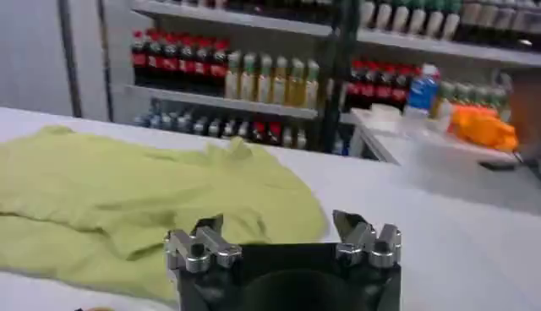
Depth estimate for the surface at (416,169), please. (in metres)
0.589m

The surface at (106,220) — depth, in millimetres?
302mm

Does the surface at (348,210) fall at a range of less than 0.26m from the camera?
Nope

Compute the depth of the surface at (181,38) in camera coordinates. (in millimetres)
1241mm

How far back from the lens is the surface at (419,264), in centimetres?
31.2cm

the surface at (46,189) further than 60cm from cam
Nope

